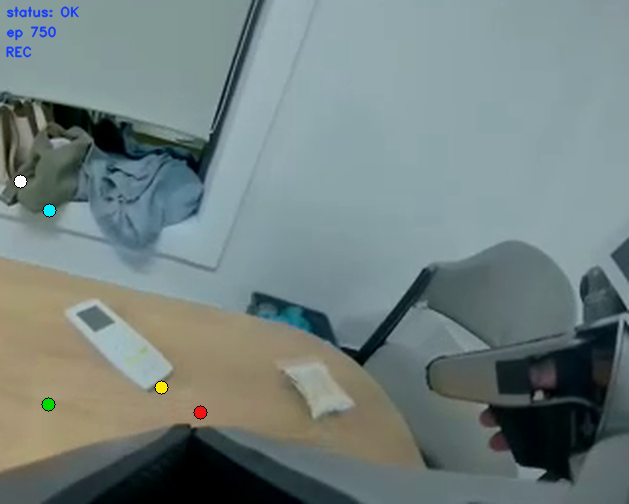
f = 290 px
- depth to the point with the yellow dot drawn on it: 28.1 cm
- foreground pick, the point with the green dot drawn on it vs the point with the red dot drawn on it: The point with the green dot drawn on it
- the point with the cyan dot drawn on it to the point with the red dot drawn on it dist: 74.8 cm
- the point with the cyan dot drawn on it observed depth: 60.2 cm
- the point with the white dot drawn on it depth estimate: 48.4 cm
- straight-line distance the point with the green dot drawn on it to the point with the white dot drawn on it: 64.8 cm
